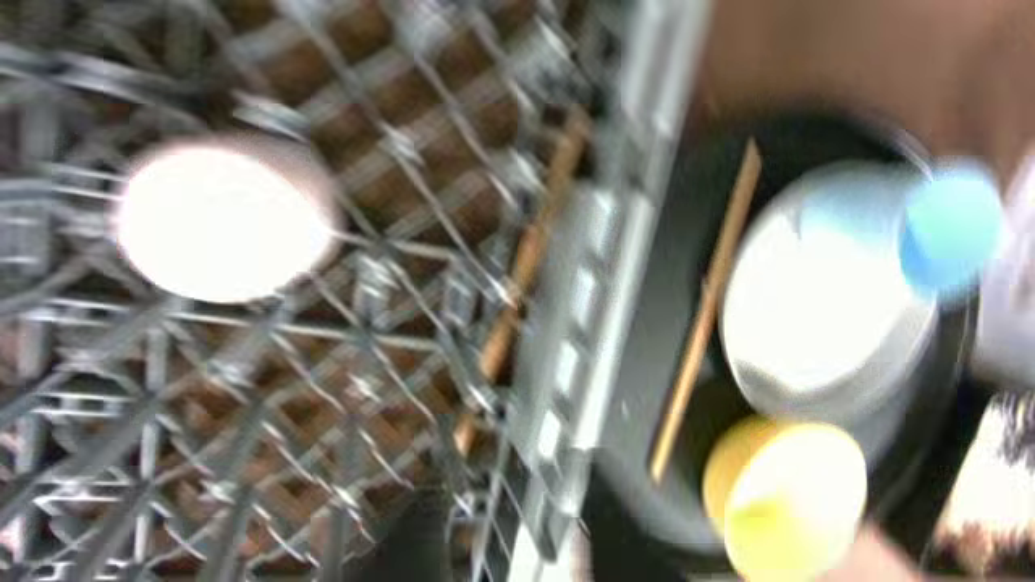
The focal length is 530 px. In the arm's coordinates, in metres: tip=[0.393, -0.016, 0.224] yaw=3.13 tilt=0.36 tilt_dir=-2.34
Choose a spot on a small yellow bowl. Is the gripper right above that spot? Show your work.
Small yellow bowl: pixel (785, 469)
Going straight down, the gripper lands at: (423, 276)
Offset right in the image ≈ 0.278 m
Offset up in the image ≈ -0.165 m
Image right, in the arm's axes = (cos(yaw), sin(yaw)) = (cos(3.13), sin(3.13)) = (-1.000, 0.012)
Image up, in the arm's axes = (-sin(yaw), cos(yaw)) = (-0.012, -1.000)
Move = offset right × image right + offset up × image up = 0.278 × (-1.000, 0.012) + (-0.165) × (-0.012, -1.000) = (-0.276, 0.168) m
Target = tip + move = (0.393, -0.016) + (-0.276, 0.168) = (0.117, 0.152) m
Distance to move = √((-0.276)² + 0.168²) = 0.323 m
Lined up (within 0.02 m)? 0.323 ≥ 0.02, so no
